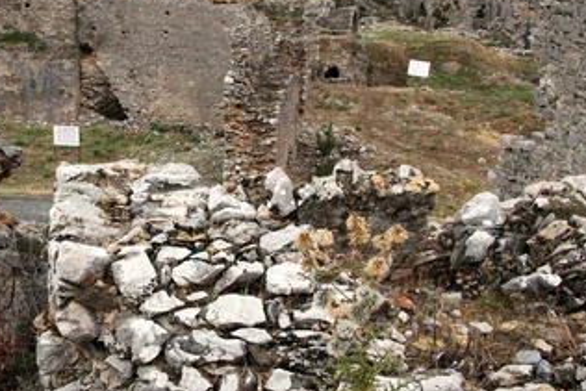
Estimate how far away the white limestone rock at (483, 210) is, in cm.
551.2
